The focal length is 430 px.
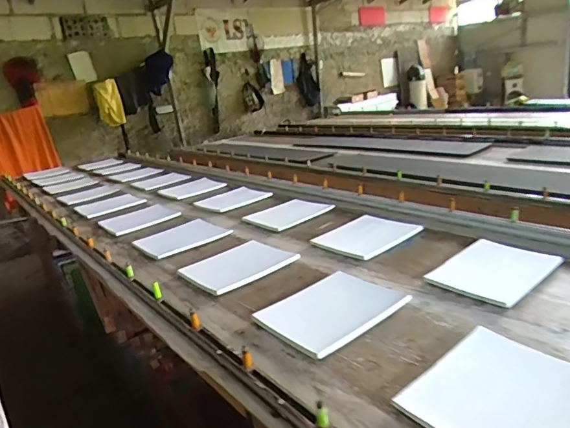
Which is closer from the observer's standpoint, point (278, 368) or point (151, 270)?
point (278, 368)

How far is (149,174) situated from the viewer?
8.271 feet

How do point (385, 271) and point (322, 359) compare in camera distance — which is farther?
point (385, 271)

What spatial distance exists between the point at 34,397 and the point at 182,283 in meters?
1.566

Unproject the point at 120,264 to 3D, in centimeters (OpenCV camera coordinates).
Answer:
(-46.4, 14.3, 120.8)

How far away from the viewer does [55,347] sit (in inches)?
90.66

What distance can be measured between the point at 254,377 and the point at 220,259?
570mm

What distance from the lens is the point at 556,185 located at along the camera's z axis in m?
2.196

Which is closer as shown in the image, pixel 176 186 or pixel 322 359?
pixel 322 359

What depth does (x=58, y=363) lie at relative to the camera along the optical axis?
2.228 m

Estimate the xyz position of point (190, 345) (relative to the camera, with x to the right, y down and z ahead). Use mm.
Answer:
(-190, 265, 865)

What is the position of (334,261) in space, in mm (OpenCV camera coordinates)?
(134, 127, 1160)

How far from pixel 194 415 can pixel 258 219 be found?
700 millimetres

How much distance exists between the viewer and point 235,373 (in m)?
0.746

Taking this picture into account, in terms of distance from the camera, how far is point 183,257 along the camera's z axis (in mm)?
1296

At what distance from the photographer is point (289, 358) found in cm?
79.3

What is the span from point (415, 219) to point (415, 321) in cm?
58.0

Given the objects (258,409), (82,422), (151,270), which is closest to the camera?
(258,409)

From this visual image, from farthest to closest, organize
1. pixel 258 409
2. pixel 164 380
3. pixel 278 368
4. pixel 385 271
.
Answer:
pixel 164 380
pixel 385 271
pixel 278 368
pixel 258 409

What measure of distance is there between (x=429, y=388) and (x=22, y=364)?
2313 millimetres

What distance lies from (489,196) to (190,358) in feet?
4.520

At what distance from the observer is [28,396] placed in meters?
2.139

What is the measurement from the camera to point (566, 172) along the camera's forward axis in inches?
83.95
